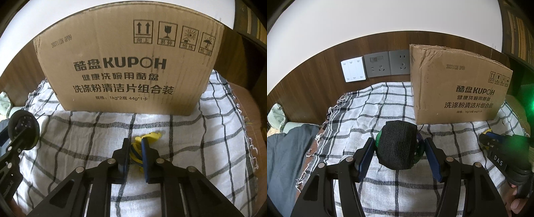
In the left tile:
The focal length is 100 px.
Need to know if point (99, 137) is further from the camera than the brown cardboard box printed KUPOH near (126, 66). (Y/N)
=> Y.
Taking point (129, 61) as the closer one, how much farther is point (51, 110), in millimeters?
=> Estimated 75 mm.
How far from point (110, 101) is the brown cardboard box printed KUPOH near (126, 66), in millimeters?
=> Estimated: 61 mm.
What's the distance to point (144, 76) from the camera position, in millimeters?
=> Point (144, 76) sits about 109 mm away.
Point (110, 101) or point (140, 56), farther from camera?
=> Point (110, 101) lies farther out.
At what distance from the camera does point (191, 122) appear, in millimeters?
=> 147 mm or so.
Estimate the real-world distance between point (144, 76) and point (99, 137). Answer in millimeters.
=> Roughly 103 mm in a straight line.
